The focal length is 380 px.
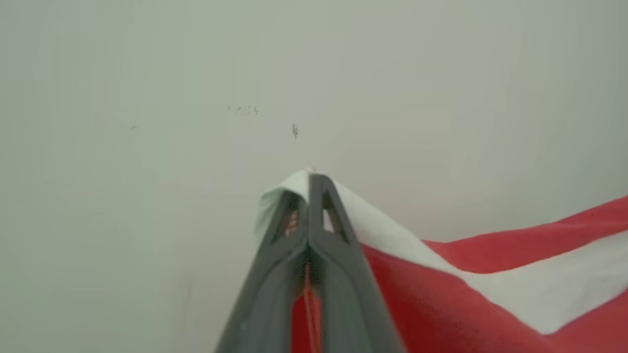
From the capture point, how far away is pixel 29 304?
210mm

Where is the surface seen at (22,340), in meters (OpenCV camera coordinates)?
(-0.171, 0.097, 0.213)

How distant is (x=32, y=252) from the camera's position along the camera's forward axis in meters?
0.20

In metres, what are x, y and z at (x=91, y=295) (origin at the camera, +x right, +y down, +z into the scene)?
(-0.135, 0.072, 0.224)

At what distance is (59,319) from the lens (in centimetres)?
21.9

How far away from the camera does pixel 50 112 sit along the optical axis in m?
0.19

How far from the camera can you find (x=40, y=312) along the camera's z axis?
0.21 metres

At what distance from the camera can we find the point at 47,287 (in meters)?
0.21

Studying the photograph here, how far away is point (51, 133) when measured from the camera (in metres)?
0.19

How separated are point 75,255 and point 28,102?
0.09 meters

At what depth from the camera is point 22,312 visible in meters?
0.21
